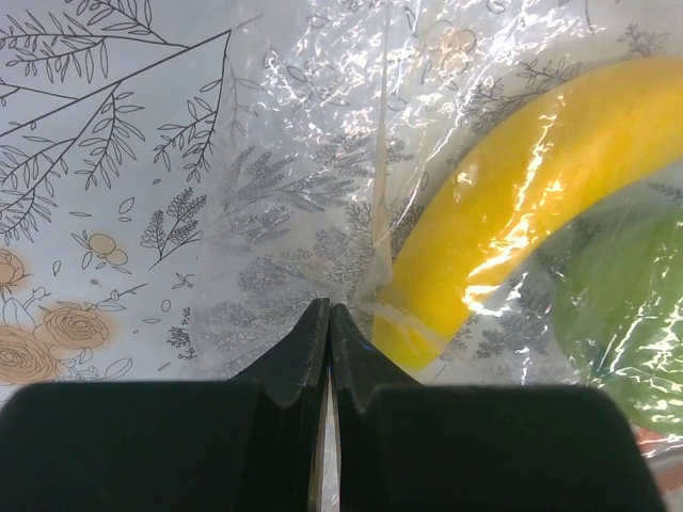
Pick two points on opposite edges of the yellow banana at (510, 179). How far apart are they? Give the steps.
True size ≈ 3.5 cm
Edges: (480, 141), (553, 232)
Size in the image = sqrt((553 - 480)^2 + (232 - 141)^2) = 117 px
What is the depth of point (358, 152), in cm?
14.7
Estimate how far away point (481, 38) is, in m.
0.127
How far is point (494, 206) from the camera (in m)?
0.122
